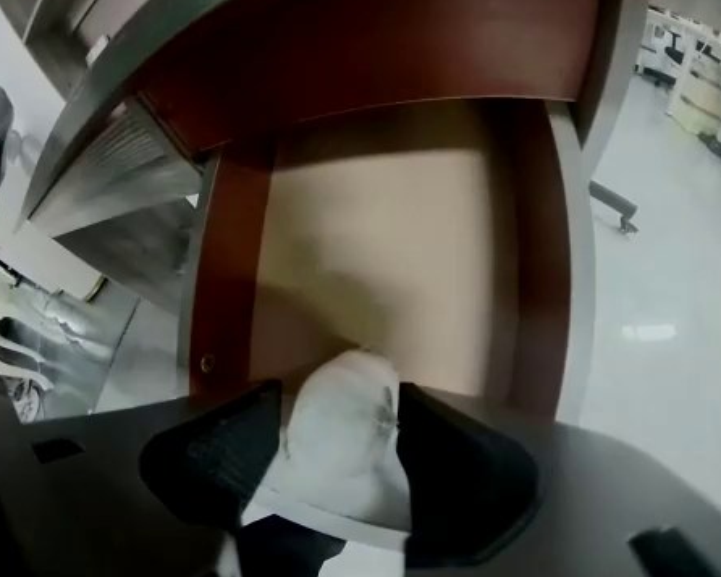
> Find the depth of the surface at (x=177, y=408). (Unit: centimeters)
Approximately 5.3 cm
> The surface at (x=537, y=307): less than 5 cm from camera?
No
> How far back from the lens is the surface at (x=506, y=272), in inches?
Approximately 5.4 in
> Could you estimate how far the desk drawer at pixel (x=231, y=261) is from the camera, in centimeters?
Approximately 14.9 cm
